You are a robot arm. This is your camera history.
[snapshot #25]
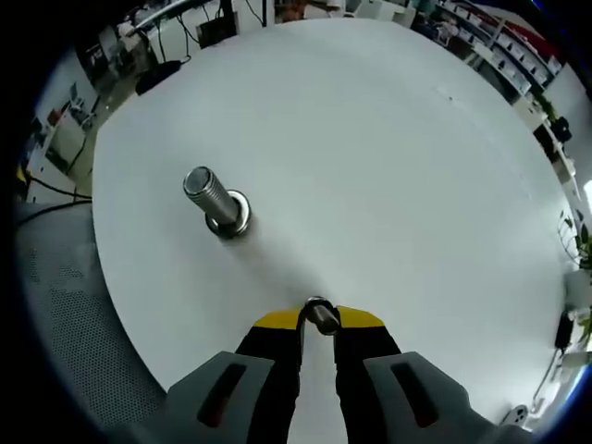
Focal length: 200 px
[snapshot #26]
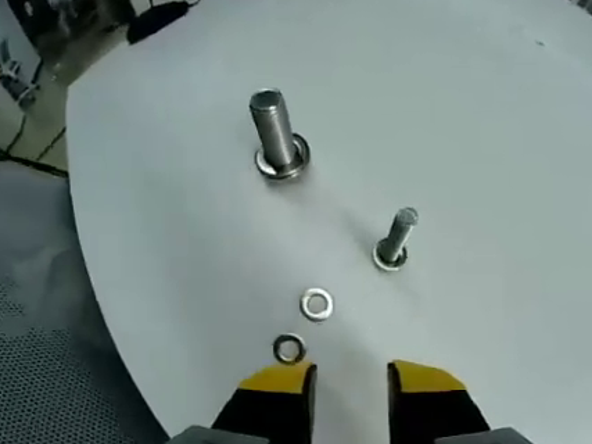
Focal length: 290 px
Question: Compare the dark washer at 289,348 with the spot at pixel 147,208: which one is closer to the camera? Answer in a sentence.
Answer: Of the dark washer at 289,348 and the spot at pixel 147,208, the one in front from the camera's view is the dark washer at 289,348.

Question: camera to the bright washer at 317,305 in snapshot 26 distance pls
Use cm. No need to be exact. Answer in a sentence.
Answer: The camera is separated from the bright washer at 317,305 in snapshot 26 by 16 cm.

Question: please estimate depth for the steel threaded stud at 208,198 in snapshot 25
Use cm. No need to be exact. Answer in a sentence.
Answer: Looking through the camera, the steel threaded stud at 208,198 in snapshot 25 is about 9 cm away.

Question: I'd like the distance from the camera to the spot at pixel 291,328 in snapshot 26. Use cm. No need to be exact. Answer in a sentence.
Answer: The depth of the spot at pixel 291,328 in snapshot 26 is 16 cm.

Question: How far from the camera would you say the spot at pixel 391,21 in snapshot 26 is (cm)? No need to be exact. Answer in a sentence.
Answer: The spot at pixel 391,21 in snapshot 26 has a depth from the camera of 28 cm.

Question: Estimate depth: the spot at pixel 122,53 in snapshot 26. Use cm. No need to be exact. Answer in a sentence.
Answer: The range from the camera to the spot at pixel 122,53 in snapshot 26 is 36 cm.

